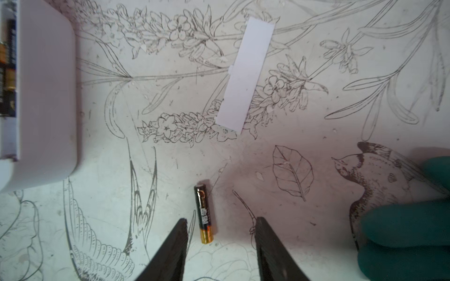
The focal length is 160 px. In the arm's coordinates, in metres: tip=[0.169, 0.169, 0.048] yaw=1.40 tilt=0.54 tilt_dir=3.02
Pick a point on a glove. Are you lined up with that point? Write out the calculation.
Glove: pixel (402, 231)
Where the gripper would land: (223, 204)
Offset right in the image: about 0.133 m
Offset up in the image: about -0.011 m
Image right, in the arm's axes = (cos(yaw), sin(yaw)) = (cos(1.40), sin(1.40)) = (0.170, 0.985)
Image up, in the arm's axes = (-sin(yaw), cos(yaw)) = (-0.985, 0.170)
Move = offset right * image right + offset up * image up = 0.133 * (0.170, 0.985) + (-0.011) * (-0.985, 0.170) = (0.033, 0.129) m
Goal = tip + move = (0.169, 0.169) + (0.033, 0.129) = (0.202, 0.298) m
Length of the move = sqrt(0.033^2 + 0.129^2) = 0.133 m
Lined up (within 0.02 m)? 0.133 >= 0.02, so no
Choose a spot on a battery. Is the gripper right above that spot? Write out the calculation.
Battery: pixel (204, 214)
Where the gripper would land: (223, 204)
Offset right in the image: about -0.015 m
Offset up in the image: about -0.005 m
Image right, in the arm's axes = (cos(yaw), sin(yaw)) = (cos(1.40), sin(1.40)) = (0.170, 0.985)
Image up, in the arm's axes = (-sin(yaw), cos(yaw)) = (-0.985, 0.170)
Move = offset right * image right + offset up * image up = -0.015 * (0.170, 0.985) + (-0.005) * (-0.985, 0.170) = (0.002, -0.016) m
Goal = tip + move = (0.169, 0.169) + (0.002, -0.016) = (0.171, 0.153) m
Length of the move = sqrt(0.002^2 + (-0.016)^2) = 0.016 m
Lined up (within 0.02 m)? 0.016 < 0.02, so yes
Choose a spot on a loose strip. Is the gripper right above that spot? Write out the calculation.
Loose strip: pixel (245, 75)
Where the gripper would land: (223, 204)
Offset right in the image: about 0.018 m
Offset up in the image: about 0.105 m
Image right, in the arm's axes = (cos(yaw), sin(yaw)) = (cos(1.40), sin(1.40)) = (0.170, 0.985)
Image up, in the arm's axes = (-sin(yaw), cos(yaw)) = (-0.985, 0.170)
Move = offset right * image right + offset up * image up = 0.018 * (0.170, 0.985) + 0.105 * (-0.985, 0.170) = (-0.100, 0.036) m
Goal = tip + move = (0.169, 0.169) + (-0.100, 0.036) = (0.069, 0.205) m
Length of the move = sqrt((-0.100)^2 + 0.036^2) = 0.106 m
Lined up (within 0.02 m)? 0.106 >= 0.02, so no
